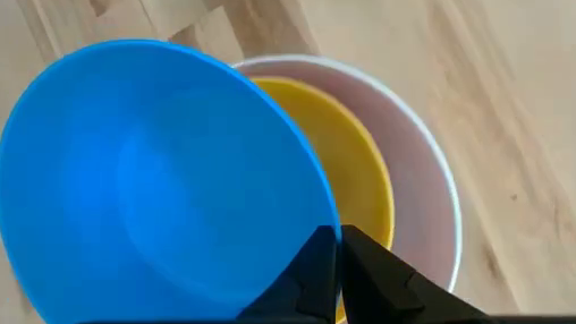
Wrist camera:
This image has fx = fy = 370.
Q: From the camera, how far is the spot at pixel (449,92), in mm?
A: 198 millimetres.
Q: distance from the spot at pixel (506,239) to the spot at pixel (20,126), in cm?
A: 22.5 centimetres.
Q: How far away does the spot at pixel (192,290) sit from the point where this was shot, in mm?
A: 157 millimetres.
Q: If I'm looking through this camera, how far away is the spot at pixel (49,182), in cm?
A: 14.4 centimetres.
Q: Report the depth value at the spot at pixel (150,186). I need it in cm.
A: 15.7 centimetres.
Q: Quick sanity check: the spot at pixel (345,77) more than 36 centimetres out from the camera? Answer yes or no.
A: No.
